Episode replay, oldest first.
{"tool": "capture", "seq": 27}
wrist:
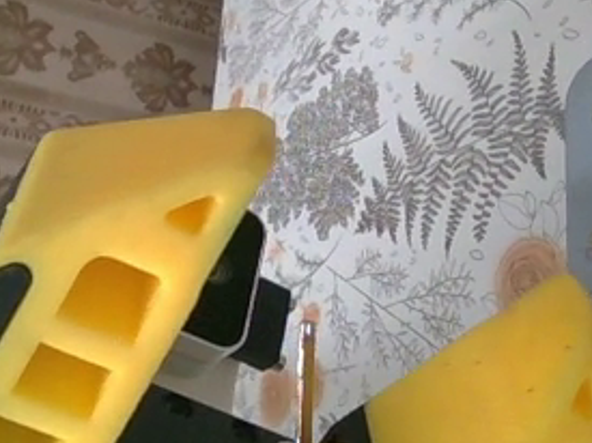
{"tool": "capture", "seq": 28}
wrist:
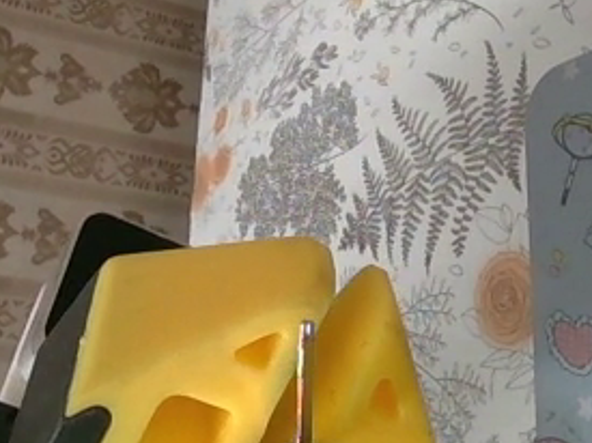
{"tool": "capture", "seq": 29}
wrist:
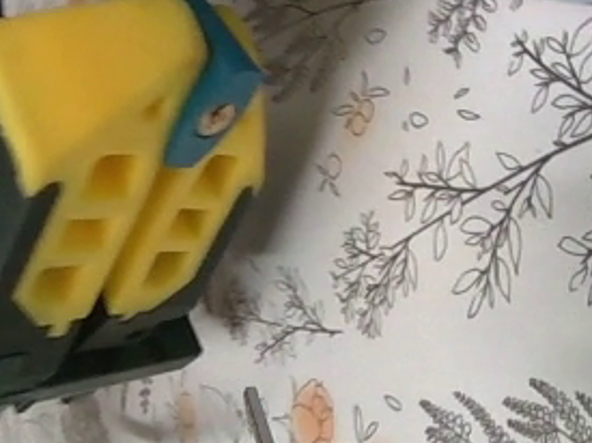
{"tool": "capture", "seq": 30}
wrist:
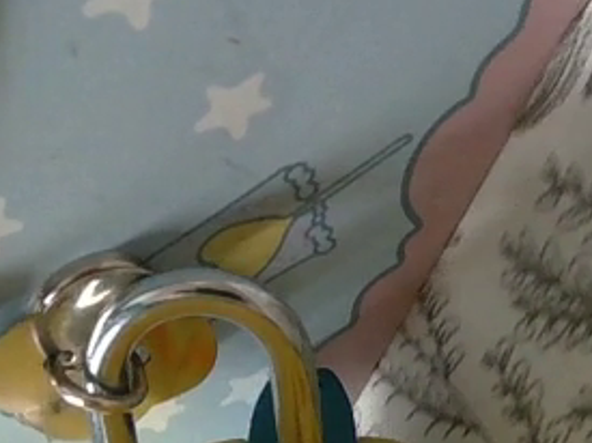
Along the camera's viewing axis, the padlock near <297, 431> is 0.086 m out.
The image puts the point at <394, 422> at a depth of 0.109 m.
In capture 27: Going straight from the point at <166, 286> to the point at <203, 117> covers 0.025 m.
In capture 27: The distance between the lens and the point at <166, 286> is 0.110 m.
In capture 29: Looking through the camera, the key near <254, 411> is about 0.217 m away.
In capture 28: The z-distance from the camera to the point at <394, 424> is 0.121 m.
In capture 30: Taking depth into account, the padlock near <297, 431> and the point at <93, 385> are 0.021 m apart.
